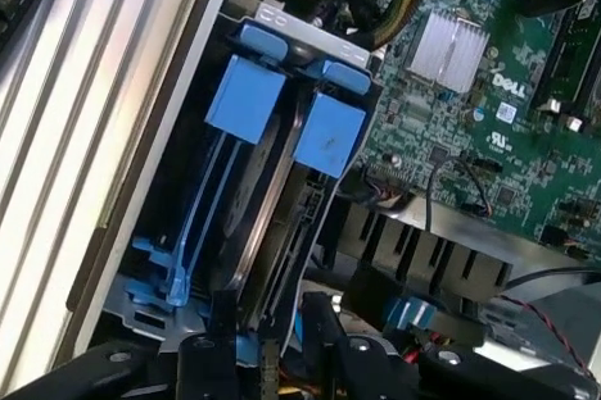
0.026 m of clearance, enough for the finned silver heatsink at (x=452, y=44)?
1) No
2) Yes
1
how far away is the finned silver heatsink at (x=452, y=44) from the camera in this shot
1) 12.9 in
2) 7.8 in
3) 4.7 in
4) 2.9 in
1
